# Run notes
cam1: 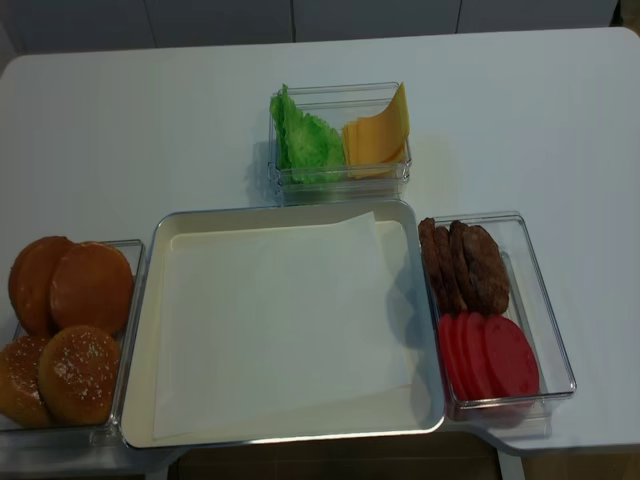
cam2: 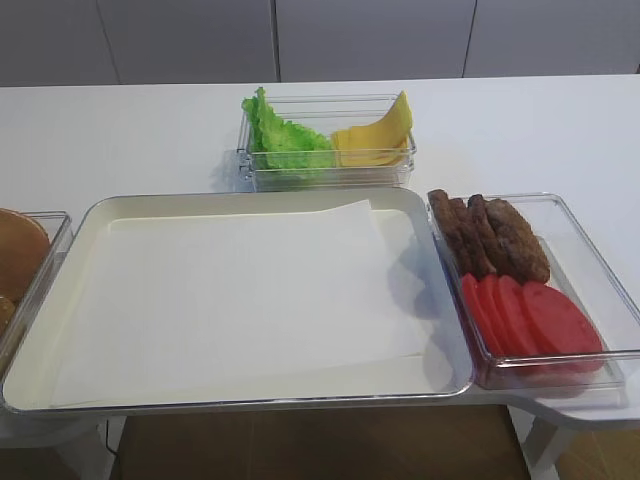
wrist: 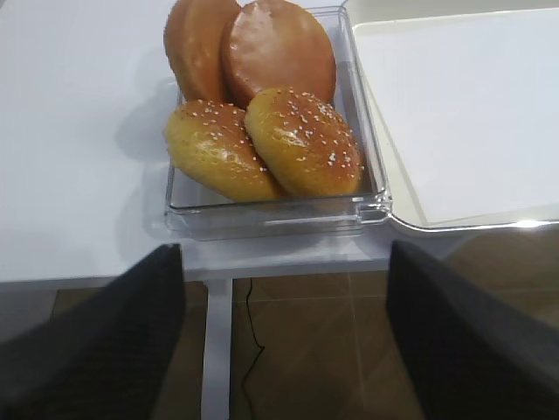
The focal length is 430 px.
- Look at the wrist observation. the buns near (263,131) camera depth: 24.7 cm.
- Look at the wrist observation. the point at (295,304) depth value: 111.1 cm.
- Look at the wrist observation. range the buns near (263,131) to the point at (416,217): 12.2 cm.
